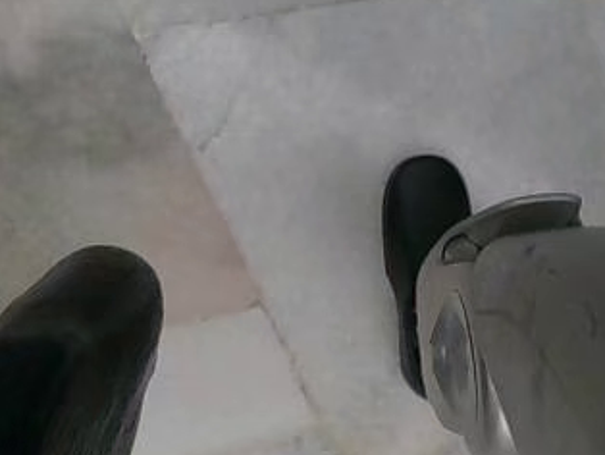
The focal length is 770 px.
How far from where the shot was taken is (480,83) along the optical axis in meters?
0.564

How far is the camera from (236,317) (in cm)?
58.9

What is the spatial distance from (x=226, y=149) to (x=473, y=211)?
0.188m

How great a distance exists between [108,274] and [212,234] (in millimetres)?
493

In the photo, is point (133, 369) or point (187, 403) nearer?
point (133, 369)

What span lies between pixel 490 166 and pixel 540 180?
3.9 centimetres

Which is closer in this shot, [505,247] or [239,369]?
[505,247]

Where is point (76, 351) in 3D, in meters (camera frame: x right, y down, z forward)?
(-0.021, 0.012, 0.074)

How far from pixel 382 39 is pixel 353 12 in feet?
0.092

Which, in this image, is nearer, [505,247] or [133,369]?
[133,369]

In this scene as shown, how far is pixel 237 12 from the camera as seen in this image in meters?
0.563

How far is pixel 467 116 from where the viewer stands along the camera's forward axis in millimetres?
567

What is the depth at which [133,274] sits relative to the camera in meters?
0.095

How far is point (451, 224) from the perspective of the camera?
57.0cm

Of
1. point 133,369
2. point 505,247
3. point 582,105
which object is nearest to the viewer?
point 133,369

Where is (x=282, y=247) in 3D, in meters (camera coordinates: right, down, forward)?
(-0.014, 0.016, 0.583)

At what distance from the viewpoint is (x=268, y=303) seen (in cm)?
58.8

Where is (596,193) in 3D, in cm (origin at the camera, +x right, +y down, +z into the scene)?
(22.0, -2.5, 56.9)

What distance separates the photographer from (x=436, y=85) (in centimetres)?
56.5

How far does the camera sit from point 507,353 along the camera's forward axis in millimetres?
203

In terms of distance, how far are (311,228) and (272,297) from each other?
0.060m

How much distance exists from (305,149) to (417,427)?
0.229 m

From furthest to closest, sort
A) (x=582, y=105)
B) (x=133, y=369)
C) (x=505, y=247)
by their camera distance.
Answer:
(x=582, y=105)
(x=505, y=247)
(x=133, y=369)
